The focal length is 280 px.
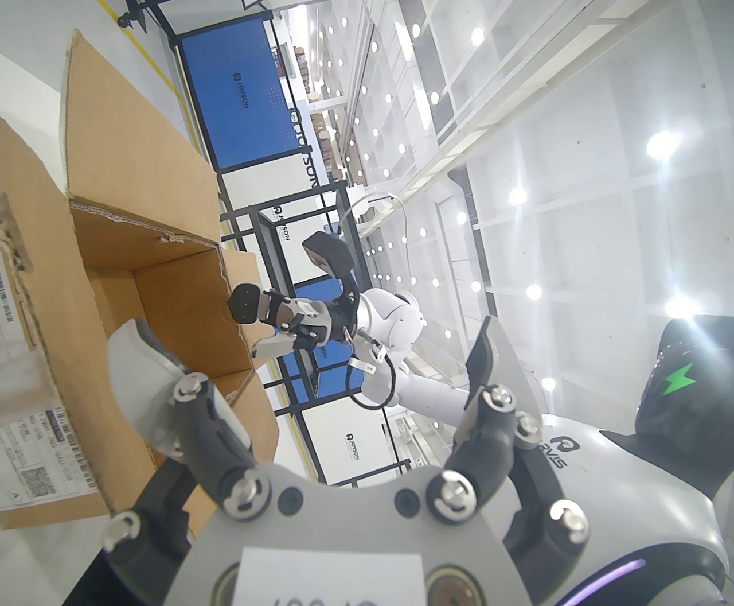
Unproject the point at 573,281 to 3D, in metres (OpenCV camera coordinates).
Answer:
(3.048, -0.362, 3.631)

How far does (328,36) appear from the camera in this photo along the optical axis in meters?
4.78

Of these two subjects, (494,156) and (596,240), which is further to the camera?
(494,156)

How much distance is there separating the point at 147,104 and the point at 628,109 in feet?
14.09

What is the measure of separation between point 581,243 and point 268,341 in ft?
14.67

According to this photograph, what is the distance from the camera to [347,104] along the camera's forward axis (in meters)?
5.65

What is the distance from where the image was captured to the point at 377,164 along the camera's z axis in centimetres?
617.8

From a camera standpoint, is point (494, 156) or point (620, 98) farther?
point (494, 156)

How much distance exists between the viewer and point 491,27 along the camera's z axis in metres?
3.14

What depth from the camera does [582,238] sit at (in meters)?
3.38

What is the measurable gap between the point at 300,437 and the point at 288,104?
12.158 ft

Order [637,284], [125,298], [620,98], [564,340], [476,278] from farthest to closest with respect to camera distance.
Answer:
[476,278] > [564,340] > [637,284] > [620,98] > [125,298]

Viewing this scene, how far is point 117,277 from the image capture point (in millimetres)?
418

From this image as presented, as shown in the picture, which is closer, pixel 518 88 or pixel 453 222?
pixel 518 88

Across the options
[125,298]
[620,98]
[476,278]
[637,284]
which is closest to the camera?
[125,298]

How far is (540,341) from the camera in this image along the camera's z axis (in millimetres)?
4329

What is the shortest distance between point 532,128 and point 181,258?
15.649 feet

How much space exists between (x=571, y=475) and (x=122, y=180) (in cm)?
57.5

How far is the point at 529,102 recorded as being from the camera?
3.38 metres

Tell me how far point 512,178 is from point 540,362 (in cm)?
295.5

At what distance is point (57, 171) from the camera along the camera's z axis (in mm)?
167

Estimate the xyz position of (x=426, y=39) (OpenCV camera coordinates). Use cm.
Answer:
(115.2, -405.9, 390.2)

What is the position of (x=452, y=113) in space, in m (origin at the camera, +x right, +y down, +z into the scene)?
(1.624, -3.104, 4.261)
